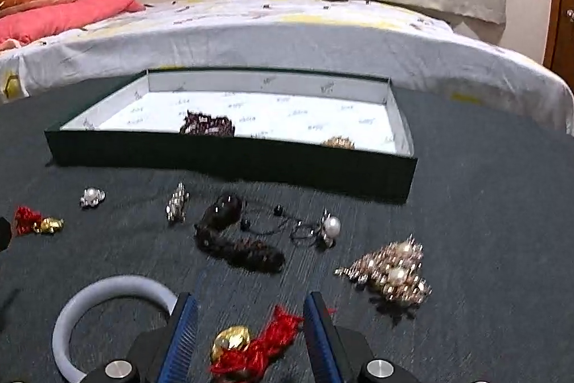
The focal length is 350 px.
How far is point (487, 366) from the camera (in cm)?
13.1
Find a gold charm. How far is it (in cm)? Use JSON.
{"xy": [236, 337], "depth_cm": 14.9}
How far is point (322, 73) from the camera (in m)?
0.40
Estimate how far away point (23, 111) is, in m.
0.50
